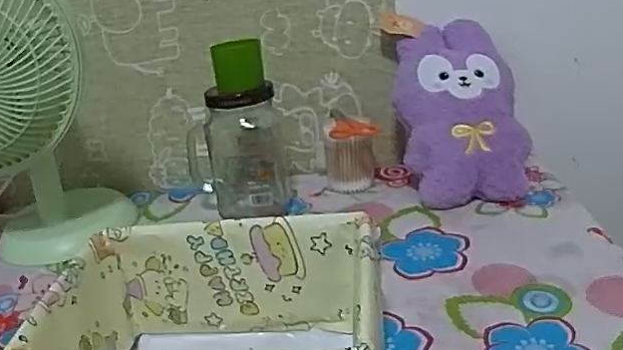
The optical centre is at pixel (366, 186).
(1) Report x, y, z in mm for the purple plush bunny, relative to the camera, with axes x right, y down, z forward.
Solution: 96, -125, 636
